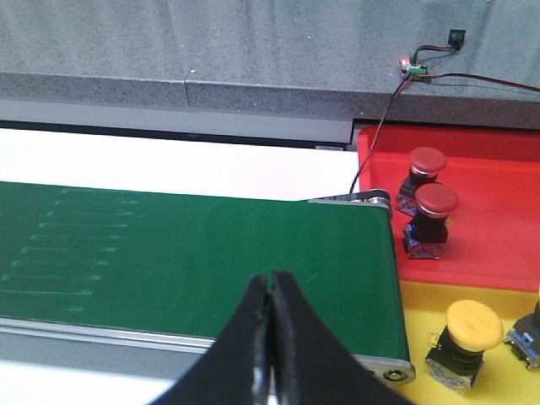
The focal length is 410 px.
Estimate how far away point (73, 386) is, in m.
0.345
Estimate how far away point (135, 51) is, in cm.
60.5
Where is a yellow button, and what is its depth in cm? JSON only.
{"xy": [475, 326], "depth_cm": 29.3}
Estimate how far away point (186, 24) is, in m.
0.681
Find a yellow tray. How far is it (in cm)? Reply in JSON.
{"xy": [503, 381], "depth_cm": 34.0}
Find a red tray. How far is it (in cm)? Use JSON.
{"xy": [492, 170], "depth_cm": 53.7}
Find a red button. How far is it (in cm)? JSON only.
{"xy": [428, 159], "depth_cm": 43.5}
